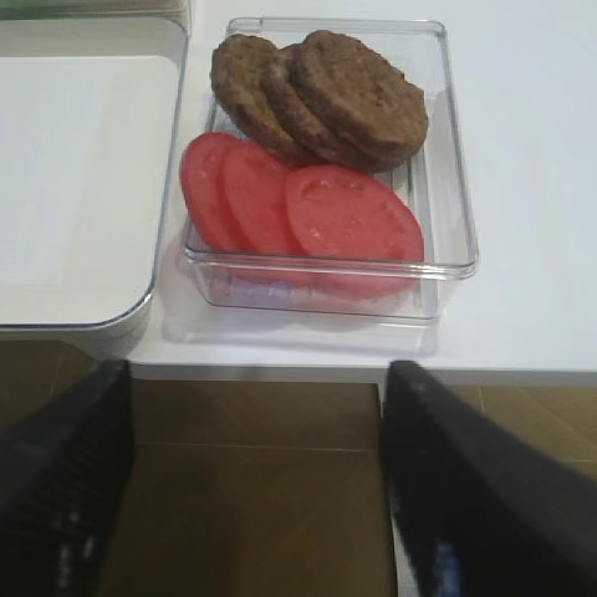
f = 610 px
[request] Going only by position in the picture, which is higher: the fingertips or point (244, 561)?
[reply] the fingertips
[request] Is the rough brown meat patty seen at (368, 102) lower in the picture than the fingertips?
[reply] no
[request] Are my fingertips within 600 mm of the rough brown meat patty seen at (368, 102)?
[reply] yes
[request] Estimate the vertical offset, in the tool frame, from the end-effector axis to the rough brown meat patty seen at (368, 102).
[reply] 35 mm up
